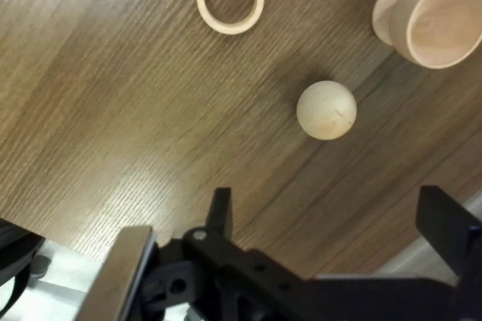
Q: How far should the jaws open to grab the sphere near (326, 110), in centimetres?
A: roughly 4.0 centimetres
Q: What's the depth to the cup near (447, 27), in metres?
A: Roughly 0.198 metres.
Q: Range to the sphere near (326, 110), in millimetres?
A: It's roughly 228 millimetres from the lens.
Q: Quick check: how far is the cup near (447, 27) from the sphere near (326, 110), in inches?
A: Just about 3.3 inches.
